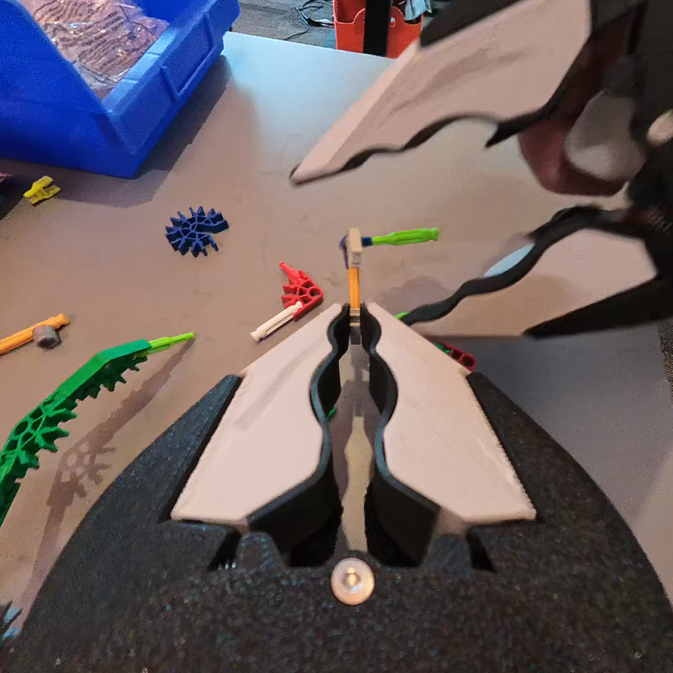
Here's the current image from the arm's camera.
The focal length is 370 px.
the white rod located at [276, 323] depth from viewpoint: 208 mm
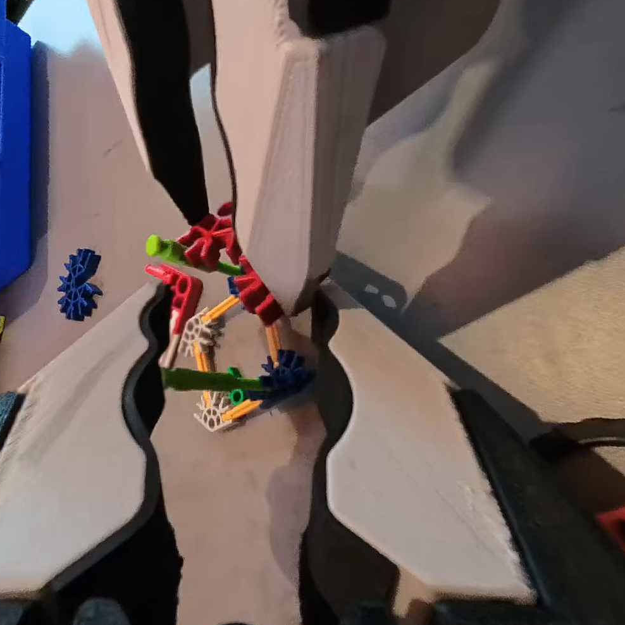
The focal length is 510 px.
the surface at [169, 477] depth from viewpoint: 190 mm
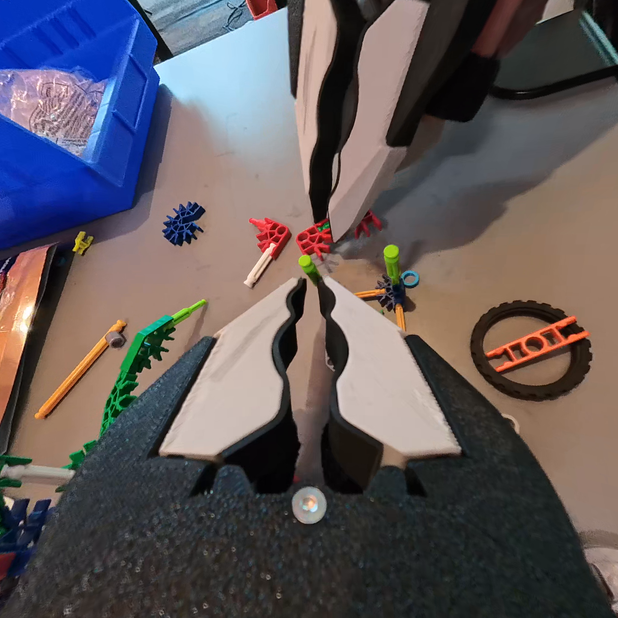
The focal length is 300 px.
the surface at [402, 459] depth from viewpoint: 62 mm
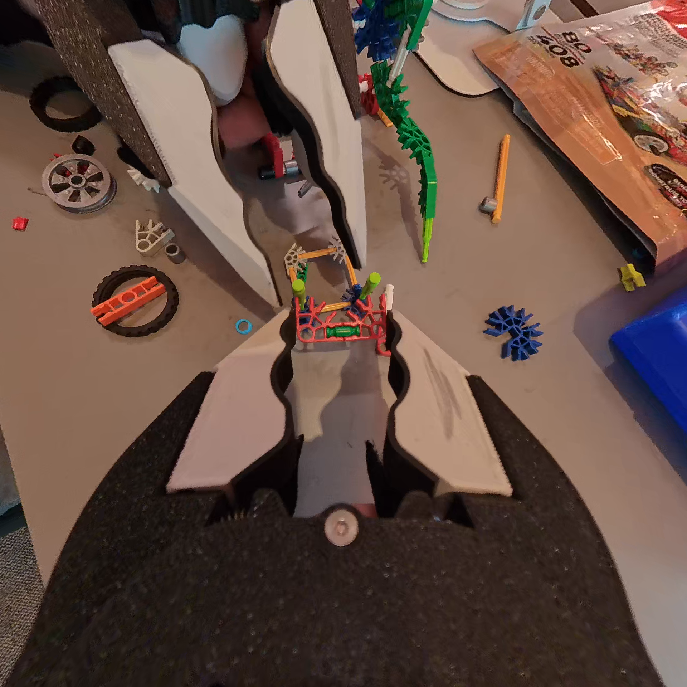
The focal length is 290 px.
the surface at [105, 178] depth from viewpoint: 188 mm
